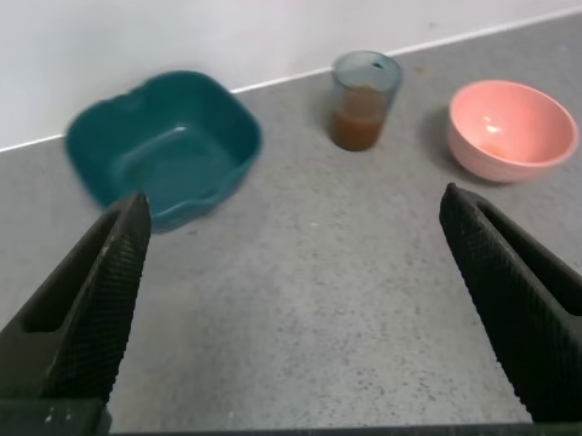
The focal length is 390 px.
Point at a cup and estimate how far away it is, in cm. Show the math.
Pixel: (364, 98)
Opposite edges: (363, 148), (367, 50)
Span in the image = √((367 - 363)² + (148 - 50)²) = 98 px
True span ≈ 12.5 cm
Distance = focal length × true span / span in the image = 390 × 12.5 / 98 = 49.7 cm
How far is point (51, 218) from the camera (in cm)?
50.4
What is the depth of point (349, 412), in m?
0.371
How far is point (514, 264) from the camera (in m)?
0.085
